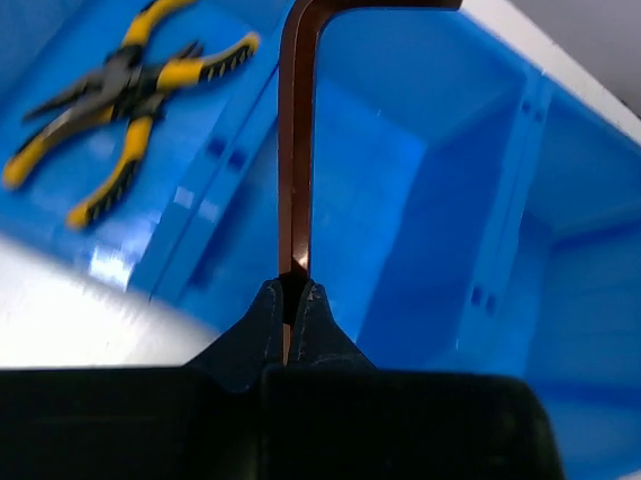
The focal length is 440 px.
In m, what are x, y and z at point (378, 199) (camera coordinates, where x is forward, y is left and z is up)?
(0.354, -0.046, 0.032)

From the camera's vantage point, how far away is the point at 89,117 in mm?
268

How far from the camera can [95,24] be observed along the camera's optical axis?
0.30 metres

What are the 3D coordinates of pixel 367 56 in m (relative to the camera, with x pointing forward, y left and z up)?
(0.328, -0.035, 0.136)

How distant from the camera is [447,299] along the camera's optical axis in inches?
9.68

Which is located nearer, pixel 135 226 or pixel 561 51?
pixel 135 226

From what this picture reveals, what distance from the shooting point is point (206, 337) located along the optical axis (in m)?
0.28

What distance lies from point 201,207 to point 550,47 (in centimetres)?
47.5

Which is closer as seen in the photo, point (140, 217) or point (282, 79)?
point (282, 79)

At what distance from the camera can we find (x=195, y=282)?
0.931 ft

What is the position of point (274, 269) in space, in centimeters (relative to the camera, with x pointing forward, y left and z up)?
(30.8, 3.2, -2.0)

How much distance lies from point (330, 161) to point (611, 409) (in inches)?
10.21

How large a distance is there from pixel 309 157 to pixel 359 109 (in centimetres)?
25.5

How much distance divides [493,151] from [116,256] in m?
0.25

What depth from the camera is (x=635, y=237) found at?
341mm

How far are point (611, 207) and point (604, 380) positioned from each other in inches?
5.70

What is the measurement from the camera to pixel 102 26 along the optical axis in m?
0.30

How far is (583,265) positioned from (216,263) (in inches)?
11.82

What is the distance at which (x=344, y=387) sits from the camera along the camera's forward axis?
34 mm

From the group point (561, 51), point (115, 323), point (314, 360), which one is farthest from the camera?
point (561, 51)

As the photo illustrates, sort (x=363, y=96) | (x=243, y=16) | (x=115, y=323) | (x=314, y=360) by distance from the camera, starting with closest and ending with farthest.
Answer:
1. (x=314, y=360)
2. (x=115, y=323)
3. (x=243, y=16)
4. (x=363, y=96)

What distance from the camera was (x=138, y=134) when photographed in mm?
280

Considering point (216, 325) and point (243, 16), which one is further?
point (243, 16)
